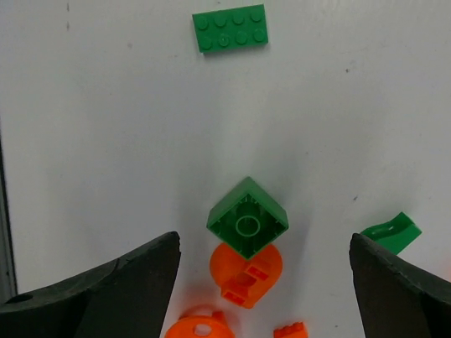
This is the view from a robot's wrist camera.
A graduated filter darkens the photo progressively toward its bottom edge. Which of the flat green brick at pixel 230,28 or the upturned green square brick at pixel 247,216 gets darkened more?
The upturned green square brick
If you index the photo as a matrix with rows counted from the top, does the upturned green square brick at pixel 247,216 sit in a later row than the flat green brick at pixel 230,28?
Yes
